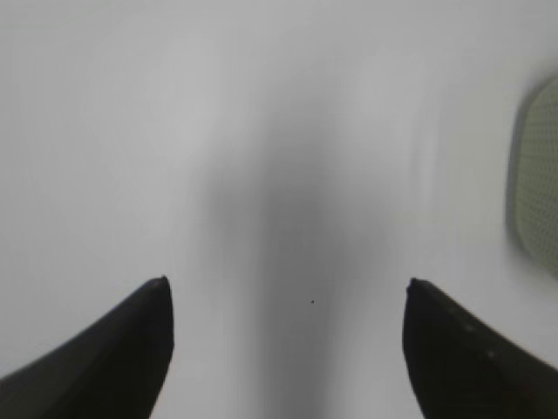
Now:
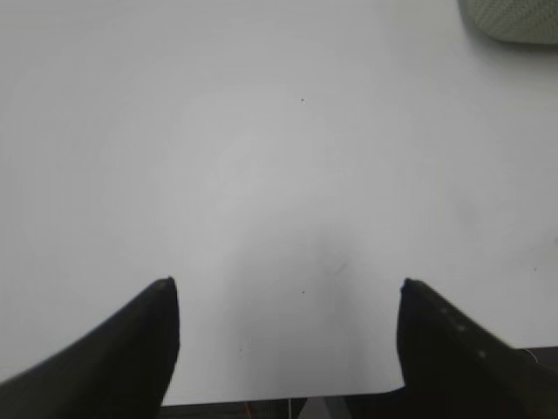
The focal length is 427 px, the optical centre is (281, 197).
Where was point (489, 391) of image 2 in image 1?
on the gripper
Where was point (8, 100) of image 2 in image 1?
out of view
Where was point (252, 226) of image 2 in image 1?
out of view
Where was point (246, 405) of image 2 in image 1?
out of view
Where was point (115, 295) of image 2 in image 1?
out of view
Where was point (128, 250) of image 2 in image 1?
out of view
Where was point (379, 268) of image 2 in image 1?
out of view
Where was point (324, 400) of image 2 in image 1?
out of view
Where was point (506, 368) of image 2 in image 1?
on the gripper
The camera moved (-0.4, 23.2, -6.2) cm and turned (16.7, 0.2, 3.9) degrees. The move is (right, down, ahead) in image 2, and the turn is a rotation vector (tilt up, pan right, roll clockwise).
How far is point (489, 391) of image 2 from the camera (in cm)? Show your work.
Same point in image 1: it moves with the camera, so can't triangulate
Estimated depth ≈ 7.1 cm
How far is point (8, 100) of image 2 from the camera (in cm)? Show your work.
Same point in image 1: out of view, so can't triangulate
Estimated depth ≈ 33.0 cm
